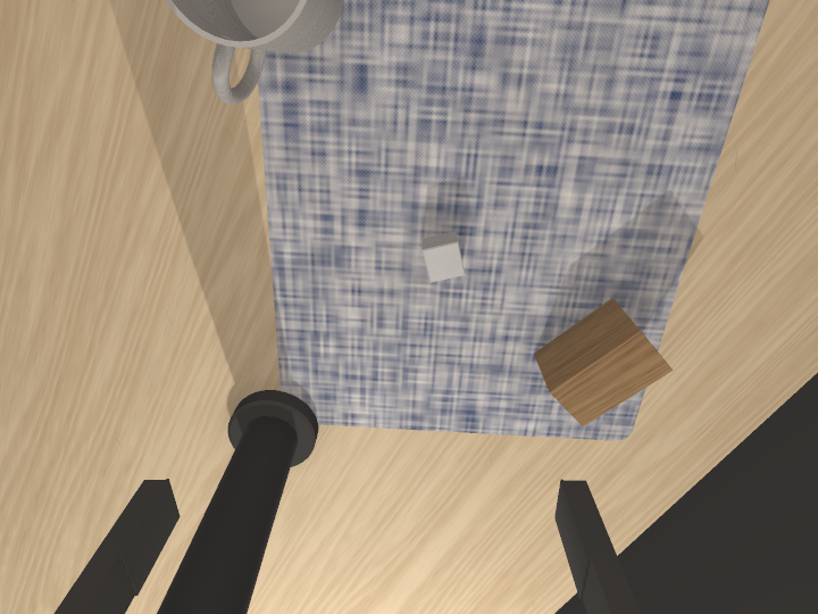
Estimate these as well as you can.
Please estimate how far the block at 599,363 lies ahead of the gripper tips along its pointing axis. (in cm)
~25.4 centimeters.
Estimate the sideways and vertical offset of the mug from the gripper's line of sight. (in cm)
10.5 centimeters to the left, then 13.2 centimeters up.
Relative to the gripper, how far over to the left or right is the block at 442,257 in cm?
3.4 centimeters to the right.
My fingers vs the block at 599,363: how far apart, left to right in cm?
16.4 centimeters to the right.
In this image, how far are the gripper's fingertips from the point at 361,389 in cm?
~37.3 centimeters.
